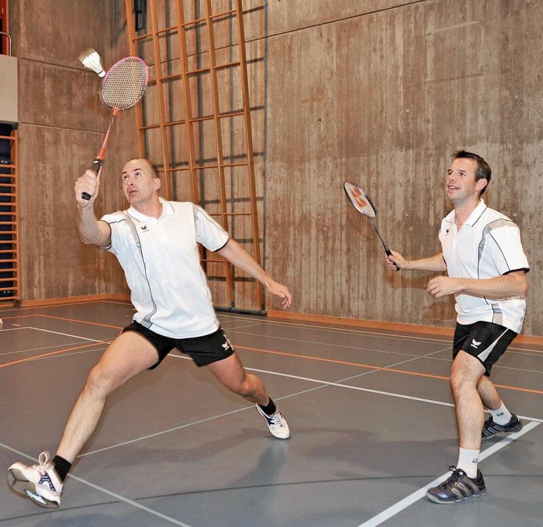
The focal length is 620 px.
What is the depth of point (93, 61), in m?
3.432
